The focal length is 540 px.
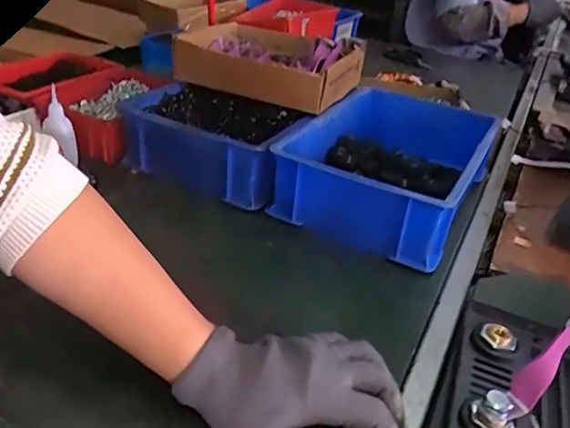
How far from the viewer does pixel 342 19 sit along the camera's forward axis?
1226 millimetres

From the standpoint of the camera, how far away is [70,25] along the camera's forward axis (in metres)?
1.099

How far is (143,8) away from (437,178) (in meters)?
0.679

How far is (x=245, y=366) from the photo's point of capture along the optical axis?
363 mm

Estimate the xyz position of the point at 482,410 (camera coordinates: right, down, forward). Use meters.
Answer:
(0.130, 0.130, 0.360)

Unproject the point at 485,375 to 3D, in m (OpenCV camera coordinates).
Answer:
(0.151, 0.122, 0.411)

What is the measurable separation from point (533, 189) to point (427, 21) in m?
0.941

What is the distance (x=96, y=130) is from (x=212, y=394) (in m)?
0.419

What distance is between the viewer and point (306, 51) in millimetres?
746

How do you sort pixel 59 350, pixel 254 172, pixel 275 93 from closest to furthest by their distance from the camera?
pixel 59 350, pixel 254 172, pixel 275 93

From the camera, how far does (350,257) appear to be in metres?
0.563

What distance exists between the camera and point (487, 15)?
137.6 cm

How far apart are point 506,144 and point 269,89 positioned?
41.9cm

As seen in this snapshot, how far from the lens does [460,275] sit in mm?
550

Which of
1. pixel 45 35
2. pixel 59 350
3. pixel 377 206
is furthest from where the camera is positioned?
pixel 45 35

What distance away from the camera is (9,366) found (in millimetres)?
404

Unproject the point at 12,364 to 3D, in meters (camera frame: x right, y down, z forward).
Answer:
(-0.204, 0.113, 0.407)

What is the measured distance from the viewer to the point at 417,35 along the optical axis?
1649 millimetres

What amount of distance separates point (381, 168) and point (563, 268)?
22.1cm

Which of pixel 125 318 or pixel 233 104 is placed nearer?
pixel 125 318

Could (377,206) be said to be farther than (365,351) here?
Yes

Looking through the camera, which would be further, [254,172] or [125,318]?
[254,172]

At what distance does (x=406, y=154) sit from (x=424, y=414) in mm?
389
